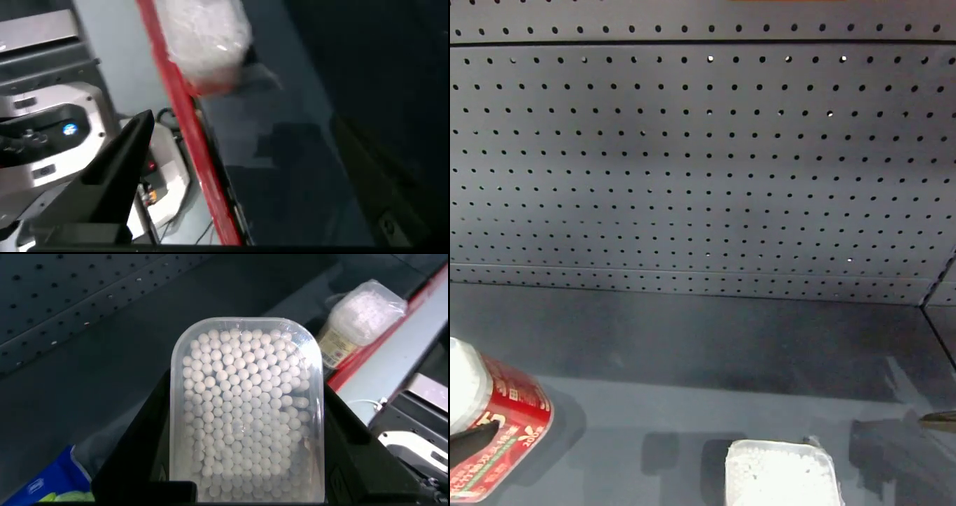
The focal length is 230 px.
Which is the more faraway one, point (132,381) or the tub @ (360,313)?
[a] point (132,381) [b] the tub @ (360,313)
[a] point (132,381)

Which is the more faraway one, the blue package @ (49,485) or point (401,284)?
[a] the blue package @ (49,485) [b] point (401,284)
[b] point (401,284)

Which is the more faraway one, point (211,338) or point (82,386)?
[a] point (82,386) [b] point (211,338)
[a] point (82,386)

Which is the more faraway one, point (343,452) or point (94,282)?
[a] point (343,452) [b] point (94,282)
[b] point (94,282)

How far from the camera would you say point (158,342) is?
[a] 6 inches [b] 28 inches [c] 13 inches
[c] 13 inches

